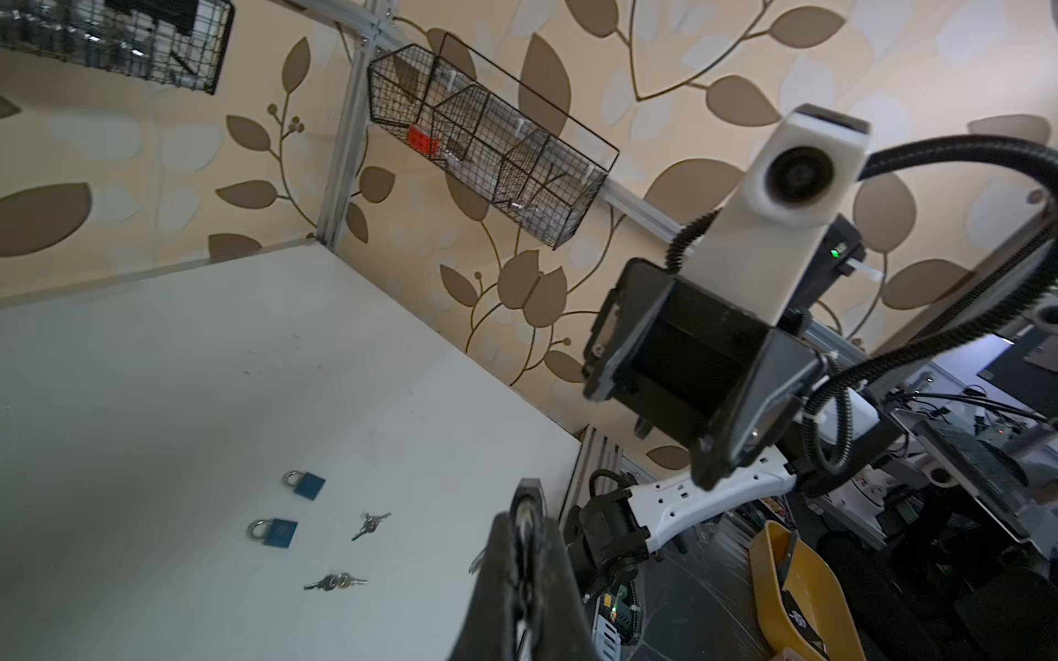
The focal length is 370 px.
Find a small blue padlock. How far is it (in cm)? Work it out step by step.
Location: (277, 538)
Endpoints: (248, 527), (293, 535)
Size in the image = √((293 − 248)² + (535 − 527)²) = 46 px
True size ≈ 4.6 cm
Distance from the camera = focal length × true size / size in the image = 370 × 4.6 / 46 = 37.0 cm
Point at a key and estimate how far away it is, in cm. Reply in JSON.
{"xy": [372, 519], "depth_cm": 45.3}
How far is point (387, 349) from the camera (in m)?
0.68
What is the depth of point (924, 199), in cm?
51.1
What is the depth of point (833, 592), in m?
0.69
